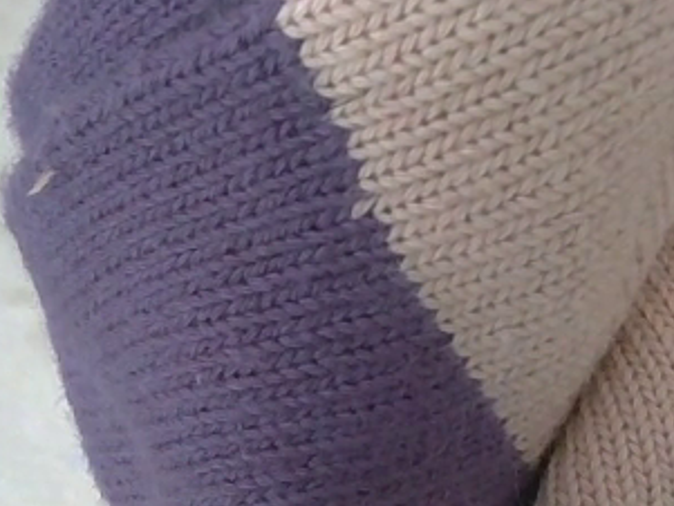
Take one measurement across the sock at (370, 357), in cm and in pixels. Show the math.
Actual span ≈ 4.4 cm
Opposite edges: (29, 269), (569, 409)
Span in pixels = √((569 - 29)² + (409 - 269)²) = 558 px
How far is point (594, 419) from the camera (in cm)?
6.8
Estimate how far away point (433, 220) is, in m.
0.06
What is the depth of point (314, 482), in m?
0.06
